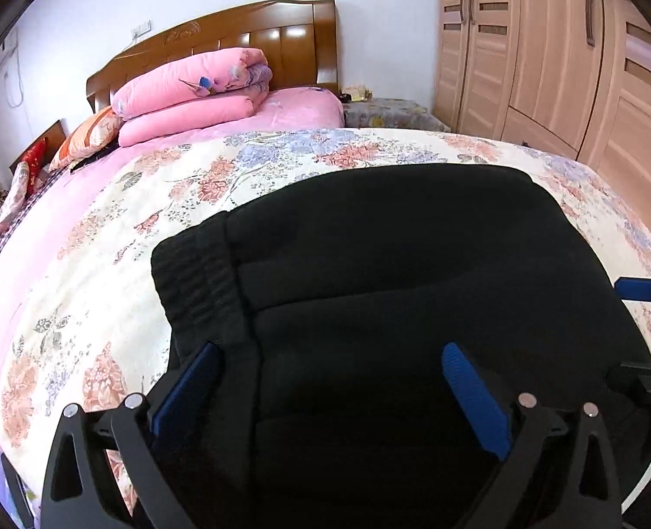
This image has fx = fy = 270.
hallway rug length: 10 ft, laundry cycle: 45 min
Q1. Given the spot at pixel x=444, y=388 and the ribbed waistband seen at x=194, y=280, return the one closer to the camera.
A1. The spot at pixel x=444, y=388

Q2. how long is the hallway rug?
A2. The hallway rug is 10 ft long.

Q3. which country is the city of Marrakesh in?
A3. Marrakesh is in Morocco.

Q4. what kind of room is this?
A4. It's a bedroom.

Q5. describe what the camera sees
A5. A black garment with a ribbed band is held up by dark grippers with blue pads, in front of a bed with a floral cover, folded pink bedding and a wooden headboard, with a wooden wardrobe at the right.

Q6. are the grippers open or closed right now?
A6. The two in front look closed on the black fabric.

